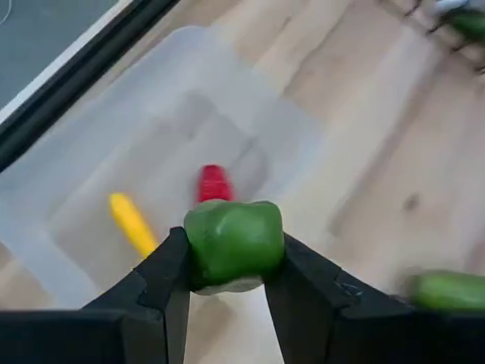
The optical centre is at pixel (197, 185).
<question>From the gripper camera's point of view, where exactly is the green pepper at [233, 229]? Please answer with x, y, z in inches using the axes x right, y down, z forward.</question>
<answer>(0.4, 0.4, 3.3)</answer>
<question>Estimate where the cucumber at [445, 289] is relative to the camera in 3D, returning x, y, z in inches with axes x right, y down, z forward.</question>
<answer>(7.0, 3.0, 9.1)</answer>
